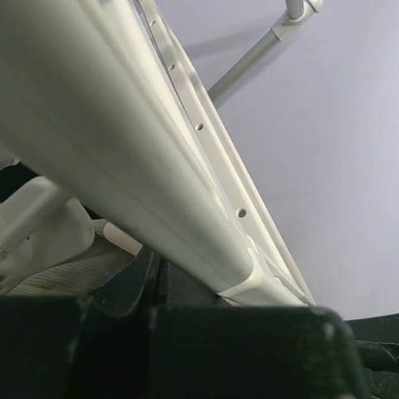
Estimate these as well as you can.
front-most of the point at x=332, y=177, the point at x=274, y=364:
the point at x=274, y=364
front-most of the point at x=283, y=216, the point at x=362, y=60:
the point at x=362, y=60
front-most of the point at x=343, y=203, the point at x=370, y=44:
the point at x=370, y=44
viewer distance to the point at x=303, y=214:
55 centimetres
